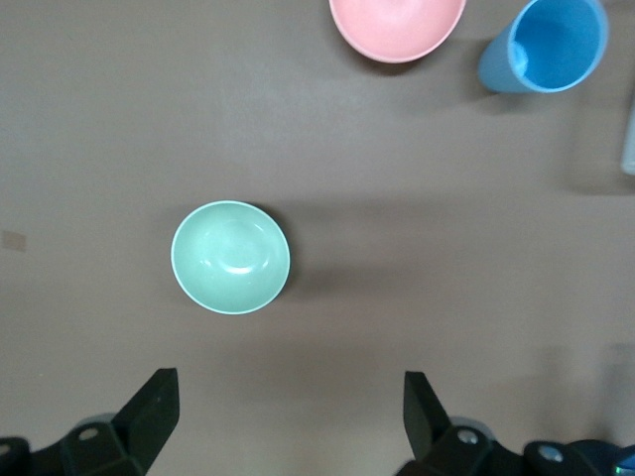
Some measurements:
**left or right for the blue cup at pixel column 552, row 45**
right

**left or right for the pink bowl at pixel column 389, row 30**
right

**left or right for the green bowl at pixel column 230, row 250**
left

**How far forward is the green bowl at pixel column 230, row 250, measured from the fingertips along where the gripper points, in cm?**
about 32 cm

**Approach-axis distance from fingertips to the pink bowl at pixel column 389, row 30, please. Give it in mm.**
about 281 mm

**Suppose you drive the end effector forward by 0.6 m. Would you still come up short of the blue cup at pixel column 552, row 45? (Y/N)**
N

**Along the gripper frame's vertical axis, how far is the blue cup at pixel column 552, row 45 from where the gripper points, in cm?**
up by 23 cm

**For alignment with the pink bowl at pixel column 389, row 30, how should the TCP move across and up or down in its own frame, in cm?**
right by 9 cm, up by 26 cm

